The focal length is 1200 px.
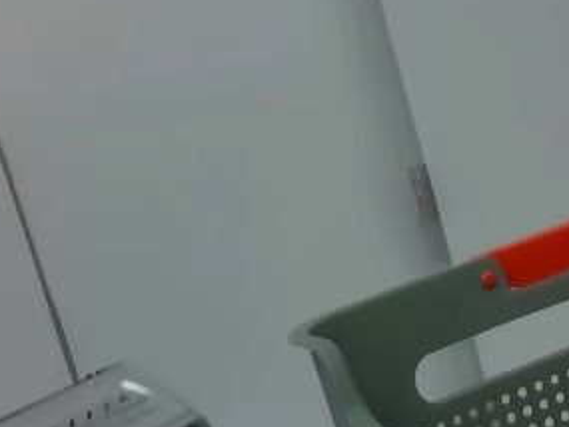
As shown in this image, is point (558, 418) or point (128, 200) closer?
point (558, 418)

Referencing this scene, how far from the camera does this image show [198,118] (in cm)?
88.7

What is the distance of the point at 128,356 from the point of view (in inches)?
34.27

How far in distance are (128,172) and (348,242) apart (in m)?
0.178

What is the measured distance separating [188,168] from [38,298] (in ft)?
0.467

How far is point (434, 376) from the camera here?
0.958m

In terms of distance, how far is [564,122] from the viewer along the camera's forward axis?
770 millimetres

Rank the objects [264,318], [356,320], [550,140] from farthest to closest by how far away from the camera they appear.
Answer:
[264,318] > [550,140] > [356,320]

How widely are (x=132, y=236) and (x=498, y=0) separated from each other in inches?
11.95

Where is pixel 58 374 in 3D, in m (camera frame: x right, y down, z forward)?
(-0.159, 0.114, 0.853)

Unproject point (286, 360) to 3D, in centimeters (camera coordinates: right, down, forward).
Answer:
(0.2, 11.1, 91.1)

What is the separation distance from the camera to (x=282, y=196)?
909 millimetres

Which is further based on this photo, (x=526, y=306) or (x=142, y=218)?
(x=142, y=218)

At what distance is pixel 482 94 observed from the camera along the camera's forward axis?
0.837 m

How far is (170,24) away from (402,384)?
1.238ft

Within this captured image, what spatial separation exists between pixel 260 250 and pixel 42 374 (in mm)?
182

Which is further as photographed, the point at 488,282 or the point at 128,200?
the point at 128,200

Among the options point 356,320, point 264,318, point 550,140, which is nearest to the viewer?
point 356,320

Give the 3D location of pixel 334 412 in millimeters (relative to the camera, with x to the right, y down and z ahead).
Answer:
(22, 88, 534)

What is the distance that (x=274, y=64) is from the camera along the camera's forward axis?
0.906 meters

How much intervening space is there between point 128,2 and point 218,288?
0.216 m

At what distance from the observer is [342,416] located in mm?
520

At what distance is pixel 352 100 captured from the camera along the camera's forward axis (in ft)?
3.037
